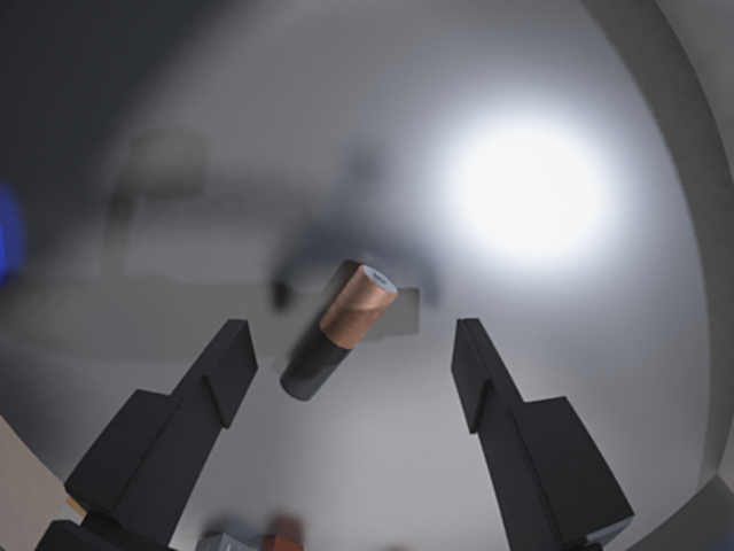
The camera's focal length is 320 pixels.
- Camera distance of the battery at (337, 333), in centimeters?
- 12.1 cm
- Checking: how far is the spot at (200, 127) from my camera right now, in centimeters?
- 11.2 cm
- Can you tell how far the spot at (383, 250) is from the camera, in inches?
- 5.1 in
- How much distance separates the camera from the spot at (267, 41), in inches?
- 4.0 in
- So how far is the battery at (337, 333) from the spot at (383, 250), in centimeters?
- 3.8 cm
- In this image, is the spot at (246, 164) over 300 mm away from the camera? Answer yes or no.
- no
